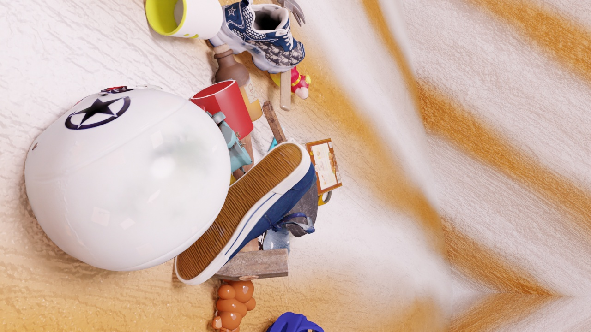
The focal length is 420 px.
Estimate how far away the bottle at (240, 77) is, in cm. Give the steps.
Edge pixels: (213, 49), (262, 113)
Real size ≈ 16.0 cm
Size in pixels = sqrt((262 - 213)^2 + (113 - 49)^2) = 81 px
Depth = focal length * real size / size in pixels = 420 * 16.0 / 81 = 83.0 cm
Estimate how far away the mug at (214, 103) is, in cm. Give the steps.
Edge pixels: (200, 91), (251, 131)
Real size ≈ 12.0 cm
Size in pixels = sqrt((251 - 200)^2 + (131 - 91)^2) = 65 px
Depth = focal length * real size / size in pixels = 420 * 12.0 / 65 = 77.5 cm
